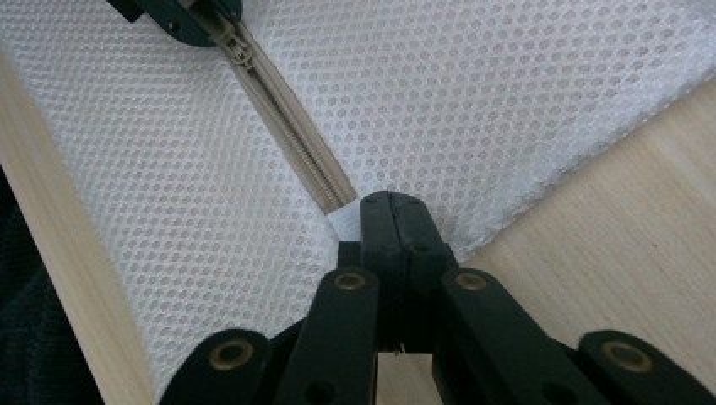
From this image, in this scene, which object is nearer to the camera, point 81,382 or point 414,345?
point 414,345

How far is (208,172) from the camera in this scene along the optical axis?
0.129 m

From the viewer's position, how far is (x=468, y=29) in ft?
0.380

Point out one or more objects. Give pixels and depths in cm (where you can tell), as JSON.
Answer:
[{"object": "beige zipper", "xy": [291, 127], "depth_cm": 12.3}, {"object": "wooden bench", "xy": [608, 253], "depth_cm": 10.3}, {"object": "white mesh bag", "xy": [507, 102]}]

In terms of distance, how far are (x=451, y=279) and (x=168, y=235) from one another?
0.102m

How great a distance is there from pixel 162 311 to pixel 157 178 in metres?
0.047

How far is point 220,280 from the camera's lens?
122 mm

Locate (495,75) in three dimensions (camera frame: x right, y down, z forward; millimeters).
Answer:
(43, -39, 113)

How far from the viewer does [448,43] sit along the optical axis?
117mm

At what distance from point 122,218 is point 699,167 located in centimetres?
18.4

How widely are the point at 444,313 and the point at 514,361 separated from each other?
1.7 centimetres

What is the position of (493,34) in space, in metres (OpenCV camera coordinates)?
(0.043, -0.052, 0.114)

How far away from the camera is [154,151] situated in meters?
0.134

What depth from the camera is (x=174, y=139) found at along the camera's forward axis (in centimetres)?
13.4

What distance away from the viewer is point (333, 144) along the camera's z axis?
120 mm

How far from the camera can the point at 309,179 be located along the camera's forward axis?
0.391 feet

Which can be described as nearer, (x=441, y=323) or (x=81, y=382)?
(x=441, y=323)

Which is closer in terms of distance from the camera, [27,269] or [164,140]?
[164,140]
